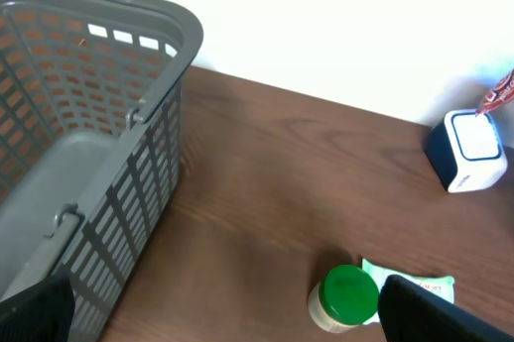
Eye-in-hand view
Relative to my fingertips, how far to the side is the green-lidded jar? Reply in plain English.
=> It comes to 14.0 centimeters to the right.
Would moving the gripper 30 centimeters in its pointing direction leave it still before the green-lidded jar? Yes or no?
=> no
how far is the green-lidded jar off the gripper line vertically in the hand cam
Reply in plain English.
=> Target offset 21.6 centimeters down.
